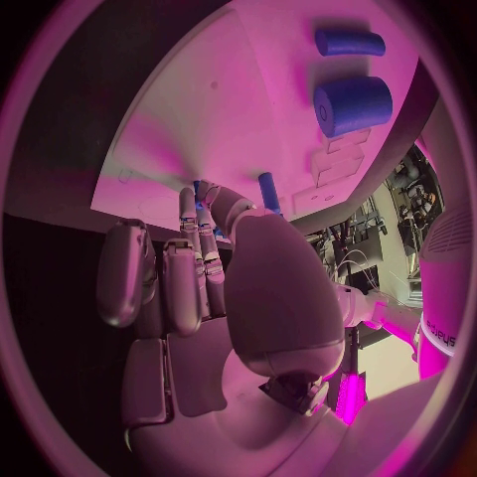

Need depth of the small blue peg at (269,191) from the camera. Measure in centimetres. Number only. 13.4
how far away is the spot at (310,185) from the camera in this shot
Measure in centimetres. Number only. 20.0
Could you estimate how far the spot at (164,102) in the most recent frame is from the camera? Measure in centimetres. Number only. 6.2
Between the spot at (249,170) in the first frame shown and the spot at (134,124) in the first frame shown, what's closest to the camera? spot at (134,124) in the first frame shown
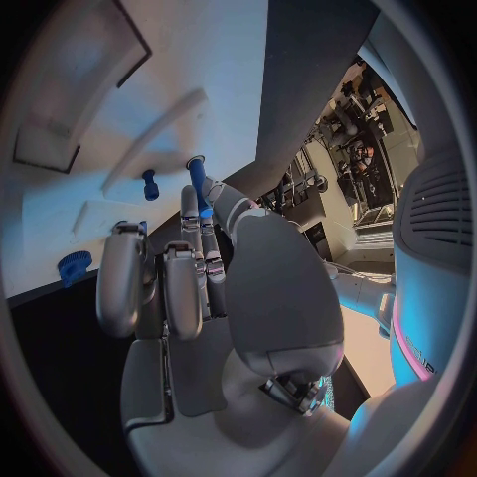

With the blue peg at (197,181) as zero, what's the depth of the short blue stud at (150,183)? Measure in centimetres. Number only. -2.8
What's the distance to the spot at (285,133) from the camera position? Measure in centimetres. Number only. 18.6
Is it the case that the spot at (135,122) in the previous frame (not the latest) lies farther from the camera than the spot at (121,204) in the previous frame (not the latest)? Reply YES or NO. NO
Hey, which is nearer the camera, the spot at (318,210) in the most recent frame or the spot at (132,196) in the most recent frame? spot at (132,196) in the most recent frame
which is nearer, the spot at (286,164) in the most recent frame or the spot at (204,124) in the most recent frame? spot at (204,124) in the most recent frame
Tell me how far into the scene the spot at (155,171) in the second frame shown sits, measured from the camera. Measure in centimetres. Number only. 10.5
